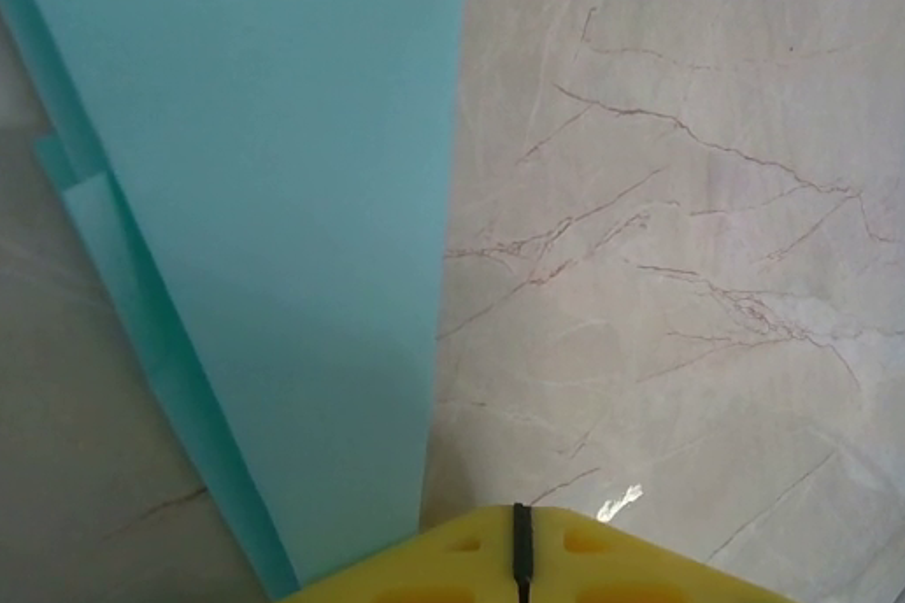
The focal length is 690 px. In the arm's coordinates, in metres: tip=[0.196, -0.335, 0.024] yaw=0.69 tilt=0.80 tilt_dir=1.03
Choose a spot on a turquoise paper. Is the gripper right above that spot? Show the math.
Turquoise paper: pixel (244, 20)
Going straight down, the gripper lands at: (486, 523)
Error right in the image ~ -0.032 m
Error up in the image ~ 0.064 m
Image right, in the arm's axes = (cos(yaw), sin(yaw)) = (cos(0.69), sin(0.69)) = (0.771, 0.637)
Image up, in the arm's axes = (-sin(yaw), cos(yaw)) = (-0.637, 0.771)
Move = error right * image right + error up * image up = -0.032 * (0.771, 0.637) + 0.064 * (-0.637, 0.771) = (-0.065, 0.029) m
Target = tip + move = (0.196, -0.335) + (-0.065, 0.029) = (0.131, -0.306) m
Distance to move = sqrt((-0.065)**2 + 0.029**2) = 0.071 m
Lined up (within 0.02 m)? 0.071 >= 0.02, so no
